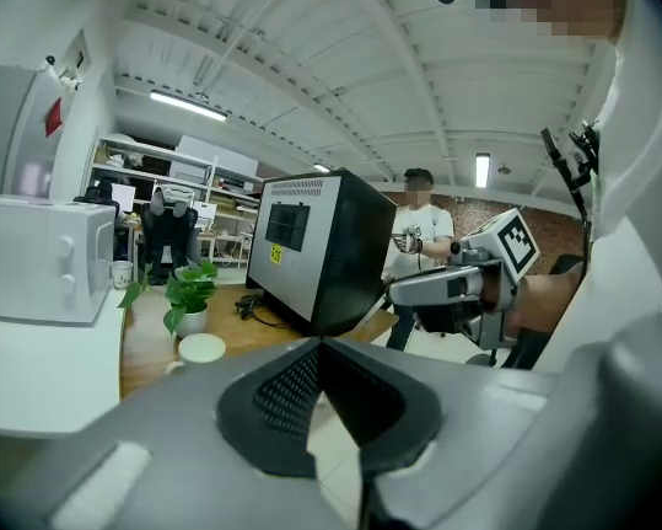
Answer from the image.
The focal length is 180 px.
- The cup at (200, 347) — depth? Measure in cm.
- 26.6 centimeters
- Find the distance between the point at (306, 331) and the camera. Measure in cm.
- 50.8 centimeters
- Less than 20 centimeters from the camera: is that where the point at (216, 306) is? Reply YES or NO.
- NO
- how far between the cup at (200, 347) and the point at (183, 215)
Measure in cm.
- 157.0 centimeters
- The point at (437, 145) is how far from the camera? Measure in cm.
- 259.5 centimeters
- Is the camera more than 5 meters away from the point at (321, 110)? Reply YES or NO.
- NO
